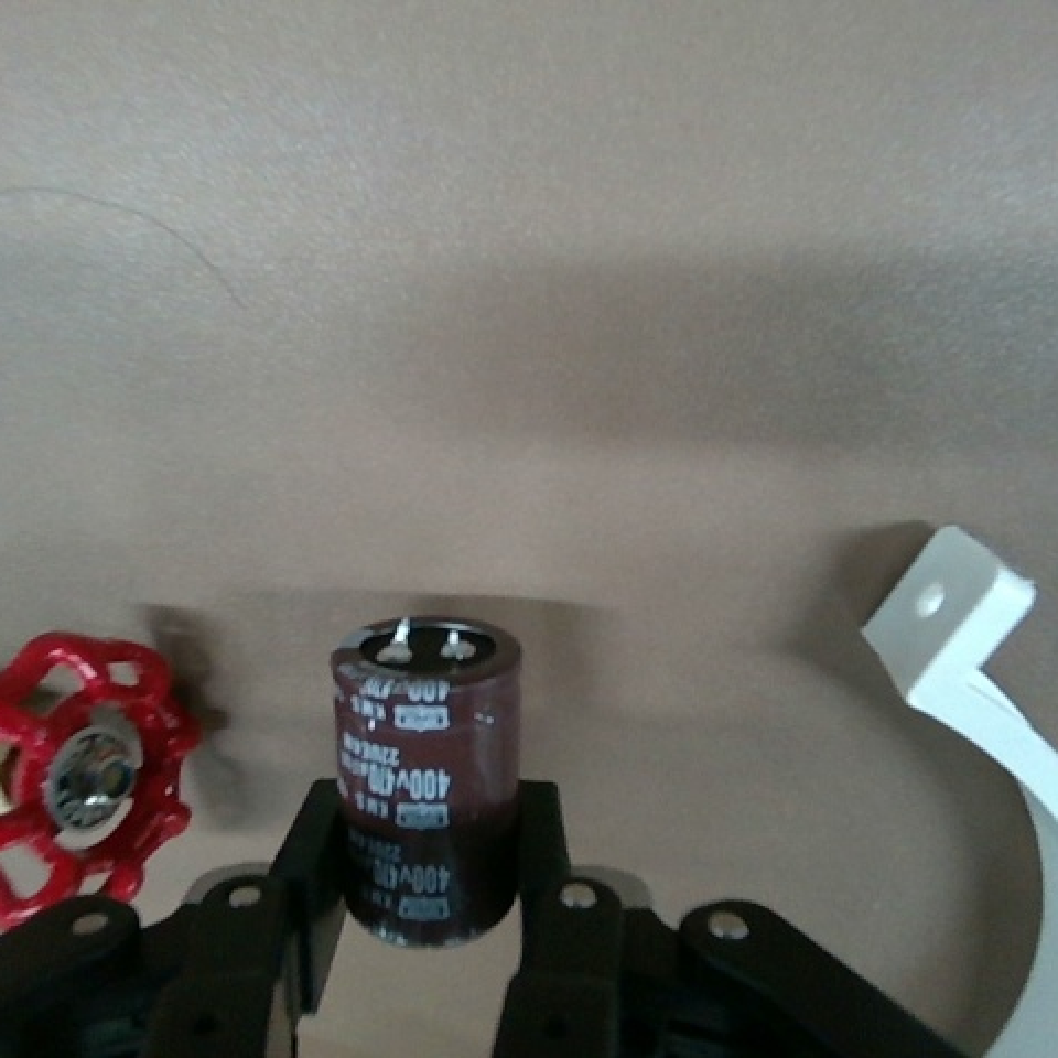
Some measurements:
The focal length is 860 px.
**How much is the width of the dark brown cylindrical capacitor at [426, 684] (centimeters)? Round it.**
3 centimeters

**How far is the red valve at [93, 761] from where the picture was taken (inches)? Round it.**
6 inches

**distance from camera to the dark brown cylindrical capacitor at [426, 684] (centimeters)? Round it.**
12 centimeters

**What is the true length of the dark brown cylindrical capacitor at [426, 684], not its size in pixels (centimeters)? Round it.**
5 centimeters

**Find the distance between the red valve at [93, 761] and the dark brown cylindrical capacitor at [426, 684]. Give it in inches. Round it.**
3 inches

